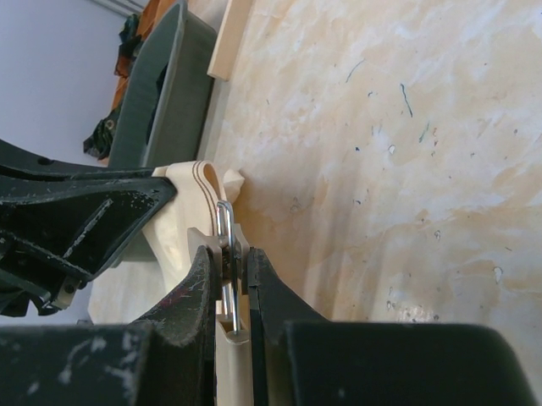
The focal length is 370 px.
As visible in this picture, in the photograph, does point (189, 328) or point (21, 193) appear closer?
point (189, 328)

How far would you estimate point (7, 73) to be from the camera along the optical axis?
0.736 meters

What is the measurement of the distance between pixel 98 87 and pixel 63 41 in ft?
0.387

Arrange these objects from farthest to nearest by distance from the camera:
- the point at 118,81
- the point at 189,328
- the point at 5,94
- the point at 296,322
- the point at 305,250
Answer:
the point at 118,81
the point at 5,94
the point at 305,250
the point at 189,328
the point at 296,322

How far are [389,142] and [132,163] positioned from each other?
512 millimetres

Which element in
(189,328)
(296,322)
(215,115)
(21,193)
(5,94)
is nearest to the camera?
(296,322)

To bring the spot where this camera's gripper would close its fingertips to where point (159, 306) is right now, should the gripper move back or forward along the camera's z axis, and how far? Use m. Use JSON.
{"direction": "back", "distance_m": 0.064}

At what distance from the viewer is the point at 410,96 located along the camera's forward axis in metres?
0.204

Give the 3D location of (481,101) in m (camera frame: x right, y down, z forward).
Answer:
(0.095, -0.046, 0.170)

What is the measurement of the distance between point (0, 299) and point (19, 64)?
2.360ft

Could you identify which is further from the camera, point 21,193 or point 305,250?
point 305,250

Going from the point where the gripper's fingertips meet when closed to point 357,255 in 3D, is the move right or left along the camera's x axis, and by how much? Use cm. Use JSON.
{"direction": "right", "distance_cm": 6.1}

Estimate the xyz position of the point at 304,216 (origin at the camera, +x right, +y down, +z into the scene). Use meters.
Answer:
(0.022, 0.009, 0.253)

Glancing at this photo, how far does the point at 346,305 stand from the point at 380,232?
45 mm

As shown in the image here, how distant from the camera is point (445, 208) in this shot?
17.2 centimetres

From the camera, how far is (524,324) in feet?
0.449

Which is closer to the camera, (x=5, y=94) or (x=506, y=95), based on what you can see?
(x=506, y=95)

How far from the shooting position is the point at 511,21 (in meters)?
0.168

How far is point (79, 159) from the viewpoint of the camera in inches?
32.27

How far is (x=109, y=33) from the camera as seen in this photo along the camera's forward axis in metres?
0.840

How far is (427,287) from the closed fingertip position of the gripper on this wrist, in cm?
8.8

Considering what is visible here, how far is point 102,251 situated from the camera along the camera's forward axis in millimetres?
220

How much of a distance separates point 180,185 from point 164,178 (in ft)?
0.033

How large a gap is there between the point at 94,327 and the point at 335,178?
21.4 cm

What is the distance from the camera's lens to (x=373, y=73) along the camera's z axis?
23.2 cm

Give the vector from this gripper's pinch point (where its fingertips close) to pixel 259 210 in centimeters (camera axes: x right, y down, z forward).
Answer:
(0.3, -1.6, 15.2)

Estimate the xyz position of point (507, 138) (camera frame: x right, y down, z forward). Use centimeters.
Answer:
(9.9, -2.7, 15.8)
